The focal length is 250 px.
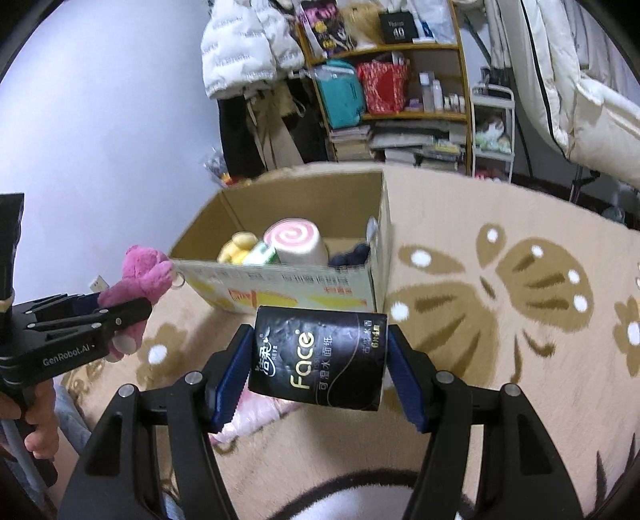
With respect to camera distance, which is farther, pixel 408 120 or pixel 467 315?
pixel 408 120

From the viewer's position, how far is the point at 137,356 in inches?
11.62

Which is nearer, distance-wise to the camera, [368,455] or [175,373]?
[368,455]

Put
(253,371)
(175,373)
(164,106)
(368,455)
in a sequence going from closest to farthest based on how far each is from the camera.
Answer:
(253,371) < (368,455) < (175,373) < (164,106)

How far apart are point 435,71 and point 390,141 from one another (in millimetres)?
458

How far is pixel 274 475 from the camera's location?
0.545ft

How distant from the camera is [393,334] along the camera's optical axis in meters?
0.098

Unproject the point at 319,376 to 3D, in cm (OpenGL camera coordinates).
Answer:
(0.0, -4.6, -9.6)

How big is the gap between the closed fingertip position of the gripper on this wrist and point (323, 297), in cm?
9.0

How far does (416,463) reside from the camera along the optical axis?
0.486 feet

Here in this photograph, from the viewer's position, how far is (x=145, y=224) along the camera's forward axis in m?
1.027

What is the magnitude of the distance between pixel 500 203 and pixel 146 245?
4.658 feet

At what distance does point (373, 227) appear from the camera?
200 mm

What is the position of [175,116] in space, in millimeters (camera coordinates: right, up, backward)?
(-757, 783, -961)

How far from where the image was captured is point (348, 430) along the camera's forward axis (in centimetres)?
18.9

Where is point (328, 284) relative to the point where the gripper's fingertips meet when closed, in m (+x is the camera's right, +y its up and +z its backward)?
(0.006, 0.021, -0.069)

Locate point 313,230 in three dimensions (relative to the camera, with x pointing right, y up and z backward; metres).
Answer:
(-0.008, 0.043, -0.306)

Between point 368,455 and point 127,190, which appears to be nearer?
point 368,455

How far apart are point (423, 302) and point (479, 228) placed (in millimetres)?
167

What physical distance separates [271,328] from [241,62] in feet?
3.333

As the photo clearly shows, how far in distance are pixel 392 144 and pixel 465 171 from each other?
372 millimetres

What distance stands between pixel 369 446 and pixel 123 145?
138.8 centimetres

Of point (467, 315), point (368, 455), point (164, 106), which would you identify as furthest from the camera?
point (164, 106)

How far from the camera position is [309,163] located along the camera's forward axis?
1233 millimetres

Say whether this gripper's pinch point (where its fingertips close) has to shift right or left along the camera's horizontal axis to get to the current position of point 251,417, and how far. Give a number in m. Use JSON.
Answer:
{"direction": "left", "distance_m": 0.066}

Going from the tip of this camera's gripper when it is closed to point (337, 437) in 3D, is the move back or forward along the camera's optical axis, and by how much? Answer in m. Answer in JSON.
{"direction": "forward", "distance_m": 0.057}

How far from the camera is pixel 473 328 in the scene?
0.728 ft
